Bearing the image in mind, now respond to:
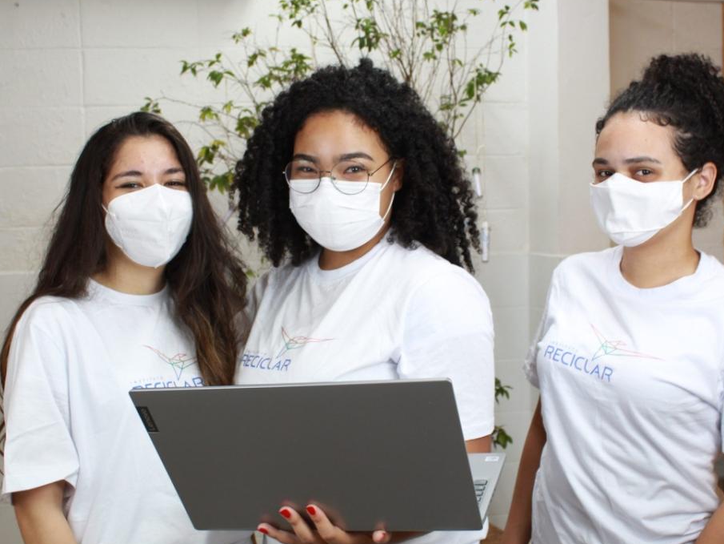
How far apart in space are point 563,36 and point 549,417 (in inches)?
80.5

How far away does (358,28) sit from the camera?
2987 mm

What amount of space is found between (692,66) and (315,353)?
0.84 meters

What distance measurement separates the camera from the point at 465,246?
1.61 meters

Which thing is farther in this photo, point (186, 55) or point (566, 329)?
point (186, 55)

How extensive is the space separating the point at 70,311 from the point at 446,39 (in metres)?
2.04

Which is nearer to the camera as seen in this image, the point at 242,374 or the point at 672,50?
the point at 242,374

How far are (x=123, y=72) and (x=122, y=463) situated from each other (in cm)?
203

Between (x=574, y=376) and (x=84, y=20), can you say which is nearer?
(x=574, y=376)

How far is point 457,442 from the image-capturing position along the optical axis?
1076 mm

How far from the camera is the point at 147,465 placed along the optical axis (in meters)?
1.42

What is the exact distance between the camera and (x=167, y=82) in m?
3.13

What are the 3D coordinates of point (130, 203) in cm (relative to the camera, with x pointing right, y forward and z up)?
(-41, 153, 12)

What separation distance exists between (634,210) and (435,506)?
66cm

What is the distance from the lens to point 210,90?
10.4 feet

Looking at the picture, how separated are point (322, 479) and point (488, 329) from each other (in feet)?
1.20

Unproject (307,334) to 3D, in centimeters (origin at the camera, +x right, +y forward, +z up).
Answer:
(-9, 142, -10)

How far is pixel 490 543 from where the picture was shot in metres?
2.97

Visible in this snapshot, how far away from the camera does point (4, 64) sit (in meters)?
3.01

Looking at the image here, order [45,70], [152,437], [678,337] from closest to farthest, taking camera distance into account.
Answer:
[152,437], [678,337], [45,70]

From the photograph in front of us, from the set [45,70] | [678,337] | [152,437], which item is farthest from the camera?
[45,70]

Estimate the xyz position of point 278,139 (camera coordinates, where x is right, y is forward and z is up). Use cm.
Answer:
(-16, 163, 25)

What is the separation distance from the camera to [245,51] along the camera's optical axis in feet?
10.4
